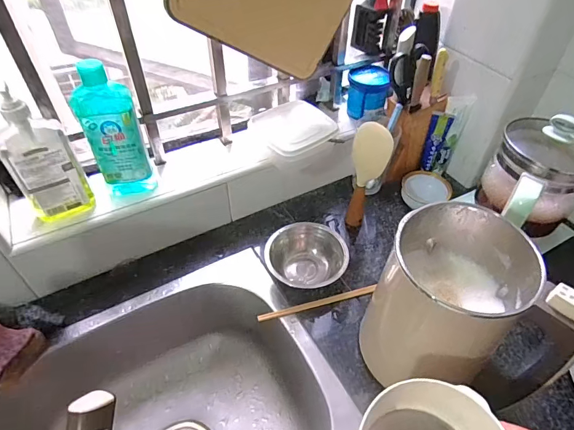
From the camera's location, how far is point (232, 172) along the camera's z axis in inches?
28.15

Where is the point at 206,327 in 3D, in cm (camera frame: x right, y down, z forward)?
(-15.2, 21.4, 74.8)

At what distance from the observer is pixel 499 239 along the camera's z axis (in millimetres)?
456

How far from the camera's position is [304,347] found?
1.891ft

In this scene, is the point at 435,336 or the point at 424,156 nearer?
the point at 435,336

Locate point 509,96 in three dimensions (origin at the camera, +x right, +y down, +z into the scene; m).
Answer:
(0.399, -0.214, 0.672)

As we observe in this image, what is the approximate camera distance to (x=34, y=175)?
54.7 cm

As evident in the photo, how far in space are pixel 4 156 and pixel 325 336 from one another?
1.674 feet

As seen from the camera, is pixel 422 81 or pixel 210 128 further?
pixel 210 128

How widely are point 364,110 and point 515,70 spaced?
0.28 meters

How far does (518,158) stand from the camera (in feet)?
1.93

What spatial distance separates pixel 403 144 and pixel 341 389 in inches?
18.82

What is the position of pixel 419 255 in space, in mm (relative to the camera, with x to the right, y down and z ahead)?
(181, 56, 519)

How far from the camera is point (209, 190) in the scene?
714 millimetres

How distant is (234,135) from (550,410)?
662 millimetres

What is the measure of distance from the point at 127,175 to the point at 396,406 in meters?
0.50

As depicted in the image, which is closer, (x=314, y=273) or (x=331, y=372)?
(x=331, y=372)

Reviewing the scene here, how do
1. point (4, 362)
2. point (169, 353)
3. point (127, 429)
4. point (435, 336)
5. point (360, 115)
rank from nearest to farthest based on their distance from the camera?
point (435, 336) → point (4, 362) → point (127, 429) → point (169, 353) → point (360, 115)

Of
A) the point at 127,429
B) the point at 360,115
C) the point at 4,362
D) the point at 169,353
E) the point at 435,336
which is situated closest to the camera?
the point at 435,336

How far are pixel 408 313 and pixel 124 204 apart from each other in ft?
1.56

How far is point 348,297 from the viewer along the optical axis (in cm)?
64.4

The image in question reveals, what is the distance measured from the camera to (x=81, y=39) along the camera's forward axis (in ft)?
3.47

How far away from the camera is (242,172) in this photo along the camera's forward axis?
709 mm
